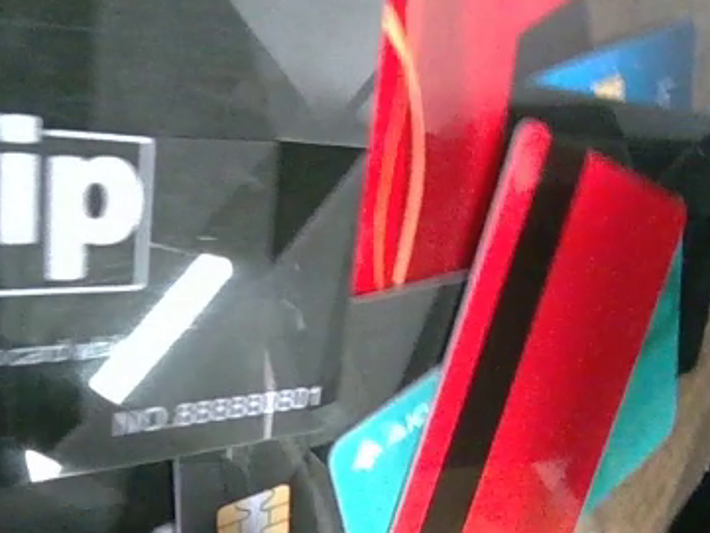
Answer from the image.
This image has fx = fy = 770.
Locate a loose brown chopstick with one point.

No loose brown chopstick visible

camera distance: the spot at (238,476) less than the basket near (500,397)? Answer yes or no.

Basket not found

